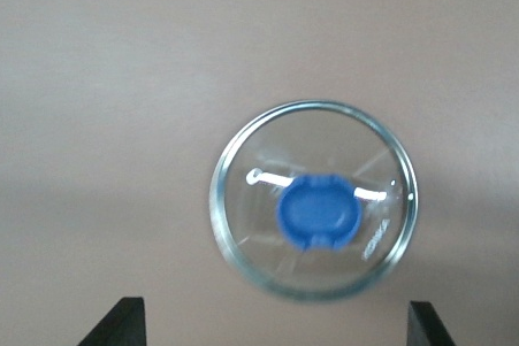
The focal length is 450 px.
the lid approach-axis distance ahead of gripper: 0.169 meters.
shift to point the gripper at the lid: Right: 0.016 meters; up: 0.021 meters.
